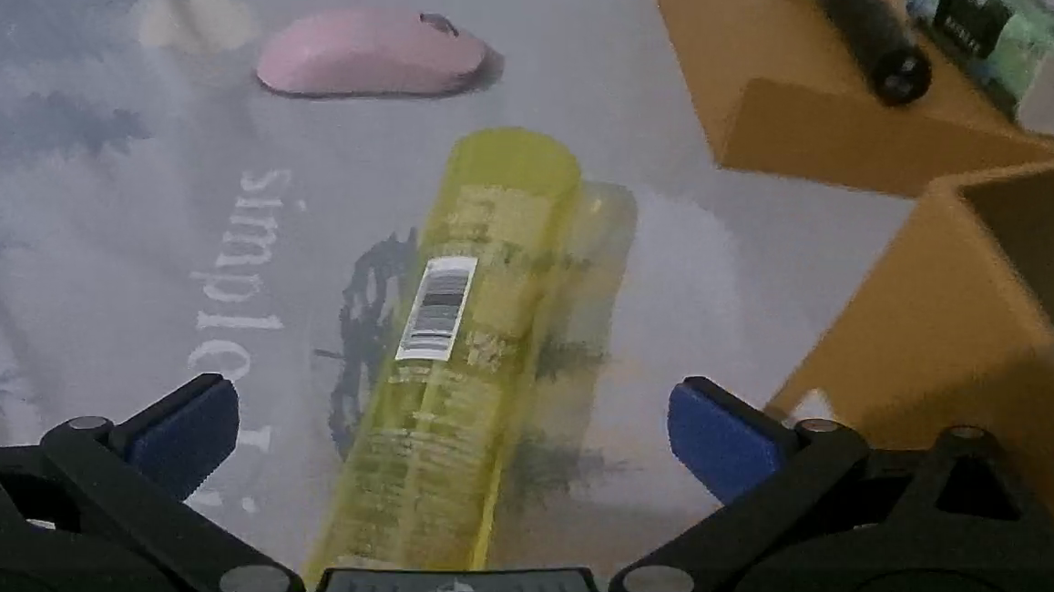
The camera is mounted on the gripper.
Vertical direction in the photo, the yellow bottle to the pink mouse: up.
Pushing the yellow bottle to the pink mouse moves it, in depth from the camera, farther
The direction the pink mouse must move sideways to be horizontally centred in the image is right.
